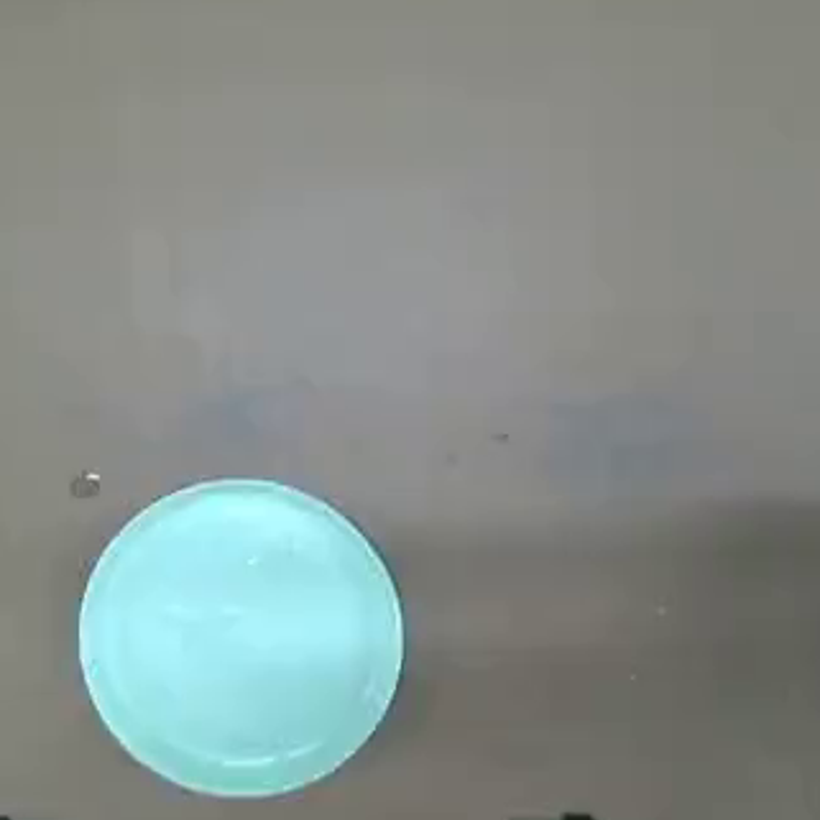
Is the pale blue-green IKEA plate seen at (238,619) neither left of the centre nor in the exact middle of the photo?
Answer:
no
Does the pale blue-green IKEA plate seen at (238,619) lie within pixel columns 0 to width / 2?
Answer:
yes
